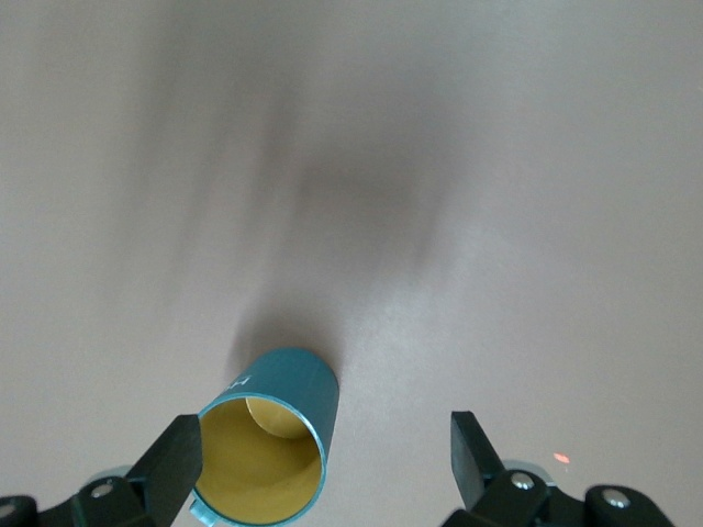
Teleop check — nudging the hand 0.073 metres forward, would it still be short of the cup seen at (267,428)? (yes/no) Yes.
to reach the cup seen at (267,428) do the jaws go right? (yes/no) No.
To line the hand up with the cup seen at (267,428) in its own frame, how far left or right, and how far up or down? Left 0.051 metres / down 0.076 metres.
